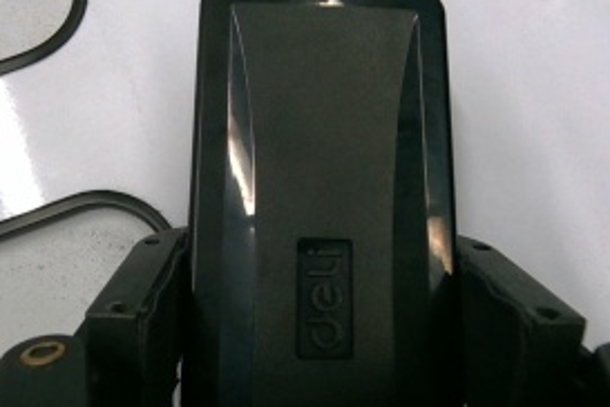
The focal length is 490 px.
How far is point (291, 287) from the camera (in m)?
0.077
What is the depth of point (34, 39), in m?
0.125
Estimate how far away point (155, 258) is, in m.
0.079
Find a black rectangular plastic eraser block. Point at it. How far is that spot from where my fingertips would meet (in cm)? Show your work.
Where the fingertips would meet: at (299, 256), depth ≈ 11.2 cm
Black rectangular plastic eraser block: at (322, 356), depth ≈ 7.5 cm
Forward = object depth - fingertip depth = 7.5 - 11.2 = -3.7 cm
Right of the fingertips ≈ 0.1 cm
Down from the fingertips ≈ 1.3 cm
Distance = sqrt(forward^2 + right^2 + down^2) = sqrt((-3.7)^2 + 0.1^2 + 1.3^2) = 3.9 cm
